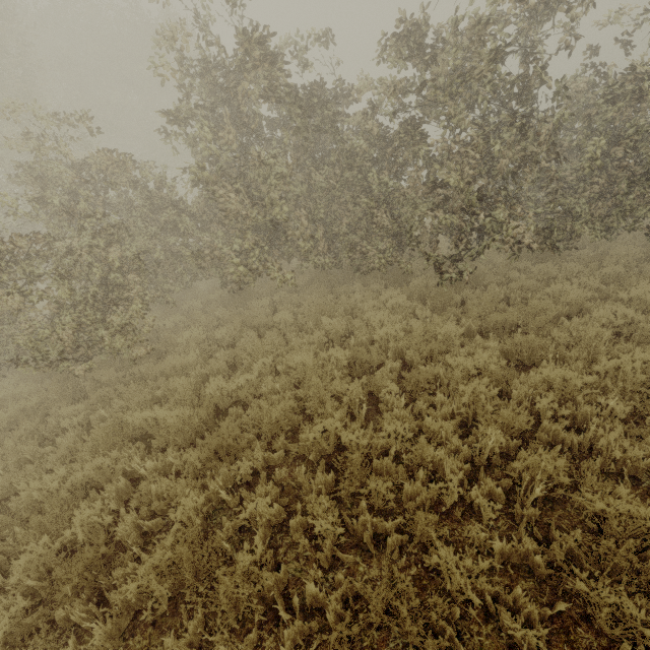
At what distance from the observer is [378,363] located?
674cm

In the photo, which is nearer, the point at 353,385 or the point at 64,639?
the point at 64,639

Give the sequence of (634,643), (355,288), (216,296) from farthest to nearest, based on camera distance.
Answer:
(216,296), (355,288), (634,643)

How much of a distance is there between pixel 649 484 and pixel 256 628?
473cm

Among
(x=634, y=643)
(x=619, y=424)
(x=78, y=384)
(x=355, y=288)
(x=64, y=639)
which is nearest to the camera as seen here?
(x=634, y=643)

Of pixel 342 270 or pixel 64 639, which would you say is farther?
pixel 342 270

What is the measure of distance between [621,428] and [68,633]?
7000mm

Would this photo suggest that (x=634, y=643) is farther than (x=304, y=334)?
No

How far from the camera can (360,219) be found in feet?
31.9

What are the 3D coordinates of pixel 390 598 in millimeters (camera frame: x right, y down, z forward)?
(626, 2614, 3104)

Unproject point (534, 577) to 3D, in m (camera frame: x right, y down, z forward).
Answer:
(2.11, 2.54, 3.28)

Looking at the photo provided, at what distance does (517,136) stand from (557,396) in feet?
18.5

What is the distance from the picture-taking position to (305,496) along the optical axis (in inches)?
165

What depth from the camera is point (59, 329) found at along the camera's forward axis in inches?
237

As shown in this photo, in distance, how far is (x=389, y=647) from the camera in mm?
2994

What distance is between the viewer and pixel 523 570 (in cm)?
334

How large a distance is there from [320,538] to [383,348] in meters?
3.90

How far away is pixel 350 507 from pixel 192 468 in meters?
2.48

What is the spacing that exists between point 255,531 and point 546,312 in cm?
660

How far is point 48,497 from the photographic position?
484 cm

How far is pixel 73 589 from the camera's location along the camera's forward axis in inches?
138

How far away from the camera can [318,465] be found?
4859mm

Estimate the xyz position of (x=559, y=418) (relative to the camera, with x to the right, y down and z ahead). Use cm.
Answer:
(335, 134, 465)
